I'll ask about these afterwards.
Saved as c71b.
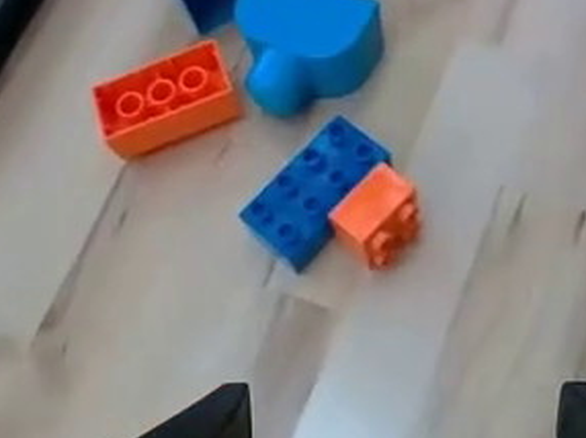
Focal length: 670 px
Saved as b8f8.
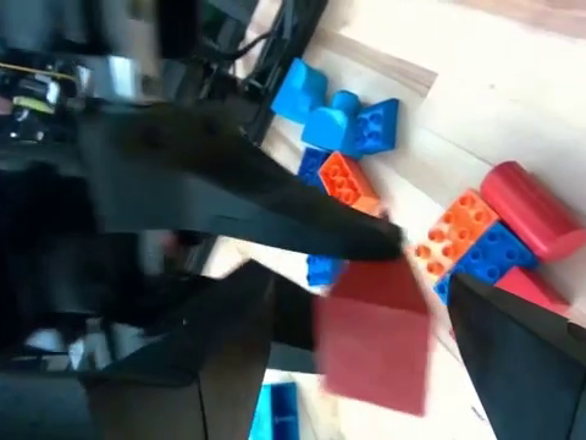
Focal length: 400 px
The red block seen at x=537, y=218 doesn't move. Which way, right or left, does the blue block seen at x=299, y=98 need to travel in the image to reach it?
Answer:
right
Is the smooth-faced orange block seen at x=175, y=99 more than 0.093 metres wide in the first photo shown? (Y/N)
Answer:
N
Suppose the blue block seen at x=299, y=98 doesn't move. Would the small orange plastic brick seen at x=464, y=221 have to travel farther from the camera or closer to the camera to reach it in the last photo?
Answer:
farther
